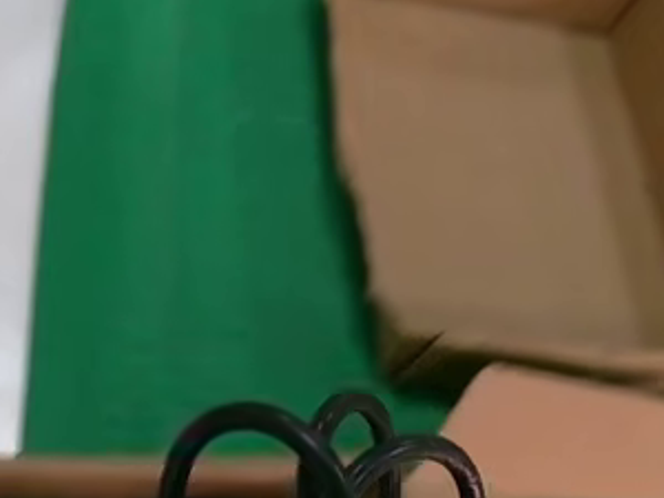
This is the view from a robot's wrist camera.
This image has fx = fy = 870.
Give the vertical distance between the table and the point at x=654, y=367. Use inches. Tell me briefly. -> Relative to the table, the height of the point at x=654, y=367 is 2.0 in.
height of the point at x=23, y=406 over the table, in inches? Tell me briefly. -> Measured up from the table, the point at x=23, y=406 is at 0.0 in.
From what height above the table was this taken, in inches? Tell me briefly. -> The lens's height over the table is 13.9 in.
